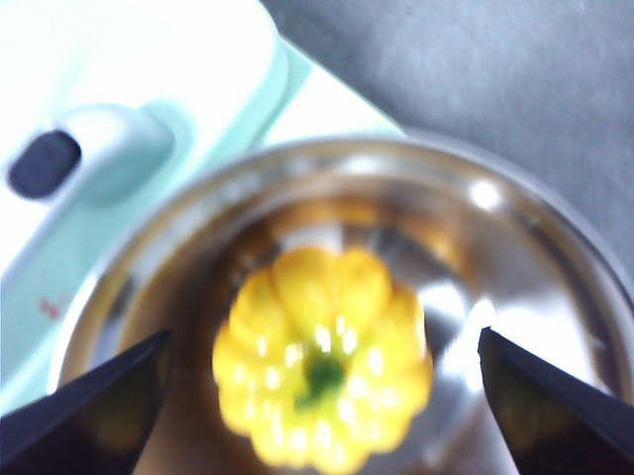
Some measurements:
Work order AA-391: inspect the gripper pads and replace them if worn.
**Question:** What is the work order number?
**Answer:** AA-391

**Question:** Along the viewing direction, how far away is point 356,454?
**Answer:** 150 mm

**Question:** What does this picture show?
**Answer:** A shiny yellow toy pumpkin with a green stem sits in a round metal bowl between two dark gripper fingers, with a white and pale green object beside it on a grey surface.

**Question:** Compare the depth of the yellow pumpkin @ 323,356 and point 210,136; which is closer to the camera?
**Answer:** the yellow pumpkin @ 323,356

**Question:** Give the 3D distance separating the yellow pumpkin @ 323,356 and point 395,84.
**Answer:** 174 mm

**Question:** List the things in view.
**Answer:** Yellow pumpkin, metal bowl, white and pale green object, grey surface, dark gripper fingers

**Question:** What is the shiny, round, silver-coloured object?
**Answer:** It is a metal bowl or pan.

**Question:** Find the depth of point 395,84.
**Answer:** 256 mm

